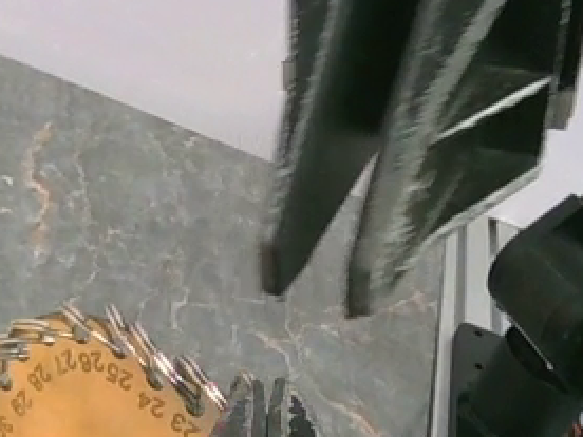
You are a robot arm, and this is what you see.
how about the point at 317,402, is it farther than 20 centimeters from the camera yes
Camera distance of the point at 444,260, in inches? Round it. 27
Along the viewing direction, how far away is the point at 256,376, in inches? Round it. 19
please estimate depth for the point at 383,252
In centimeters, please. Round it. 16
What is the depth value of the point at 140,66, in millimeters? 761
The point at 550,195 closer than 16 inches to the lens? no
